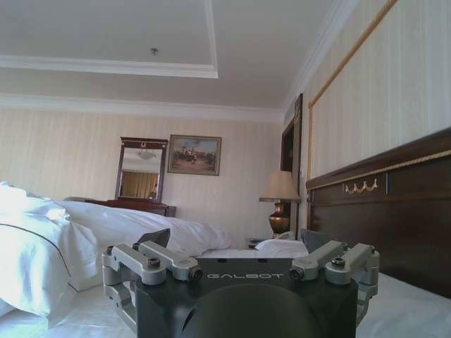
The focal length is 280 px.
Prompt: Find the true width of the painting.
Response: approximately 0.76 m

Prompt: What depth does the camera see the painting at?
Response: approximately 4.21 m

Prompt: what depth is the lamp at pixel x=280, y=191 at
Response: approximately 2.75 m

